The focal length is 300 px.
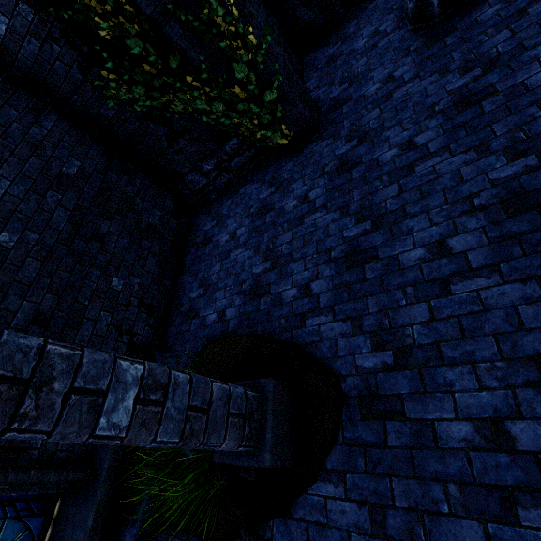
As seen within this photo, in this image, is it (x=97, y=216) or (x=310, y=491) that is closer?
(x=310, y=491)

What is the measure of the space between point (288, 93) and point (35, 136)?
3931 mm

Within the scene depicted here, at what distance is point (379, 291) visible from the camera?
302cm

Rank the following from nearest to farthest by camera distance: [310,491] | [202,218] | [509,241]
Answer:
[509,241] → [310,491] → [202,218]

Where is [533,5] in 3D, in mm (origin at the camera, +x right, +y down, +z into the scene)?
(2903, -2938, 3243)

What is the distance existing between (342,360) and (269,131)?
3.64 meters

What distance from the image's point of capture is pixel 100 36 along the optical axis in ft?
12.9

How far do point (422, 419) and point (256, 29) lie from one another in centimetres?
498

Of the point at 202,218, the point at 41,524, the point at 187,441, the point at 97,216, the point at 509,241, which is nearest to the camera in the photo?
the point at 187,441

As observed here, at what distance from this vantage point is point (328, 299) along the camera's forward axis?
3.37m

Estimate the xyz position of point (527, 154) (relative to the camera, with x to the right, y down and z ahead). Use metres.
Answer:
(2.28, -1.03, 2.64)

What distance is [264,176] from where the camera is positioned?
542cm

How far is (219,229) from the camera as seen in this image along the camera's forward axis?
5670mm

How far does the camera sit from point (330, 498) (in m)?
2.53

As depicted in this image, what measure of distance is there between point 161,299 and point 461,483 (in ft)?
15.7

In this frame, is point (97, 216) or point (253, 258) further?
point (97, 216)

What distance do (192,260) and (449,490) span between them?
496cm

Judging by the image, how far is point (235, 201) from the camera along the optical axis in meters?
5.74

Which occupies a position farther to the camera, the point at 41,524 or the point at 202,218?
the point at 202,218

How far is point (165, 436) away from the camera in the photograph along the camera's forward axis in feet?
6.58

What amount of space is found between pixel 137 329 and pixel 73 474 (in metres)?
1.98

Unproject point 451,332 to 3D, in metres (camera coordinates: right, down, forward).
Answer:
(1.47, 0.50, 2.45)

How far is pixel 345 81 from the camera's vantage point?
16.5ft
